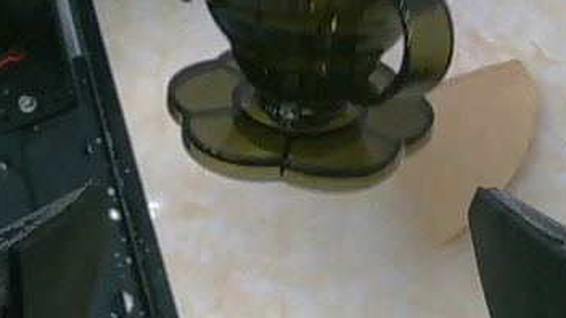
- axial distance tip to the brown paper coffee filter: 200 millimeters.
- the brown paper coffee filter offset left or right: Right: 130 millimeters.
